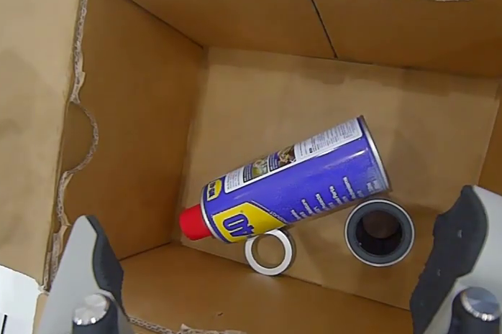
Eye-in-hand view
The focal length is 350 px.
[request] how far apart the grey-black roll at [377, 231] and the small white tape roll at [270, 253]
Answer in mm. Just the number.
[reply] 120
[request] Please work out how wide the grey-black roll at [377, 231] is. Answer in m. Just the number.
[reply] 0.052
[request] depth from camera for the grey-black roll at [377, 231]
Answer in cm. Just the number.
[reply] 28.3
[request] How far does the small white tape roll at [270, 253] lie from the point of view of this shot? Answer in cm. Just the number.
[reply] 35.6
